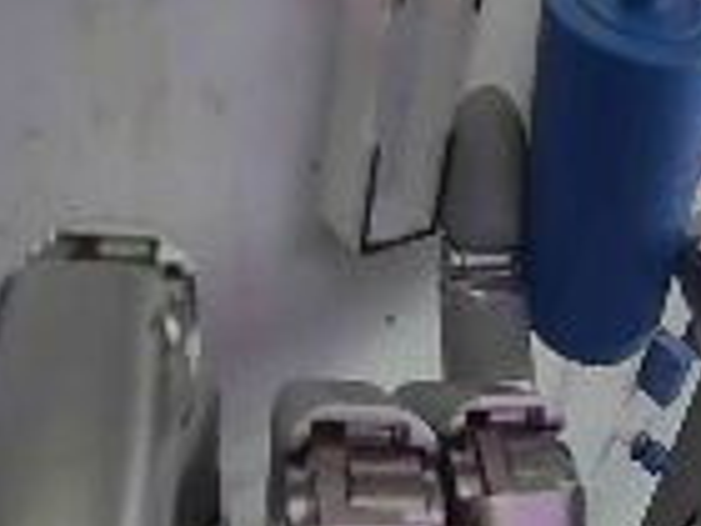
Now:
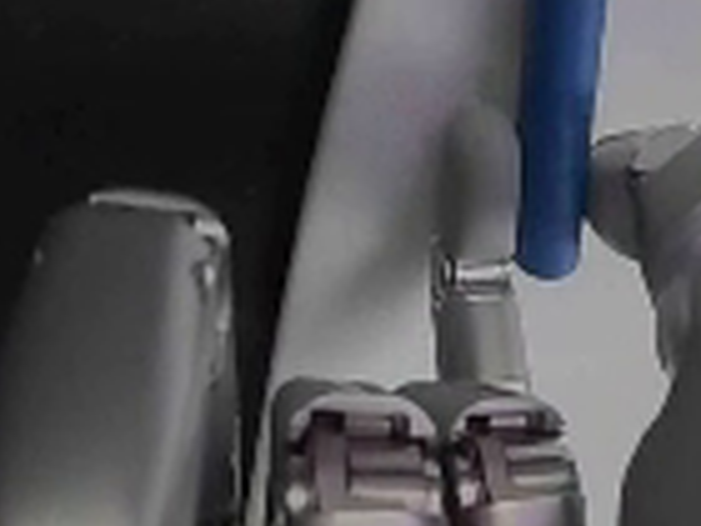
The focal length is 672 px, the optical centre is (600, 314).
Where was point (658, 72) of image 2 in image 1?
[70, 91]
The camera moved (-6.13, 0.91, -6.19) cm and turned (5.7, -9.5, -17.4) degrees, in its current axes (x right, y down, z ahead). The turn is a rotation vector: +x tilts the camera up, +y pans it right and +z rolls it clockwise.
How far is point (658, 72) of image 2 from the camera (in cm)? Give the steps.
Match in image 1: (70, 91)
Lens distortion: too large to triangulate
Estimated depth: about 14.6 cm
